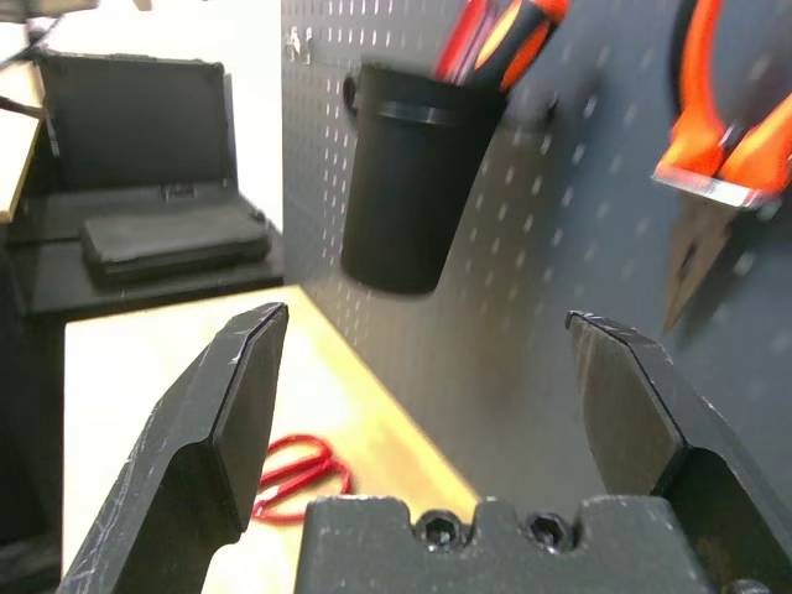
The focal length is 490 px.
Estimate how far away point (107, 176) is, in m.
1.359
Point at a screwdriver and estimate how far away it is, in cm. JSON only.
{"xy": [529, 24], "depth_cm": 22.5}
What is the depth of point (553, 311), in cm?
30.0
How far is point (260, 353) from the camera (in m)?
0.107
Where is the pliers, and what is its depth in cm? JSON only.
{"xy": [733, 172], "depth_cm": 17.9}
